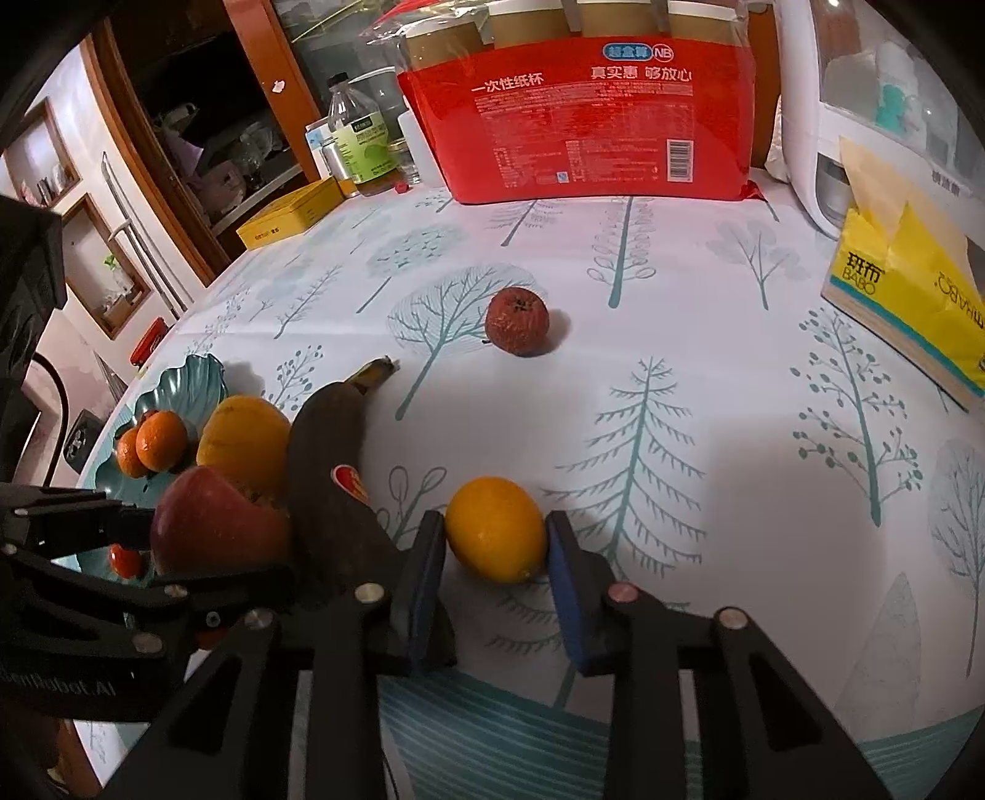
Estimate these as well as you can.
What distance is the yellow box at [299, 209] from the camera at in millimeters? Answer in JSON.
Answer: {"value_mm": 414}
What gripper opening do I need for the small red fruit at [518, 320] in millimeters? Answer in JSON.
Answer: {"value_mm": 29}
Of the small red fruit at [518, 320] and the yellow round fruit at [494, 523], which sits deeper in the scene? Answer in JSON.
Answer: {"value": "small red fruit"}
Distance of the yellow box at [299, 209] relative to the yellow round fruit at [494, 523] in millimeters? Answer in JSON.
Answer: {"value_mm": 527}
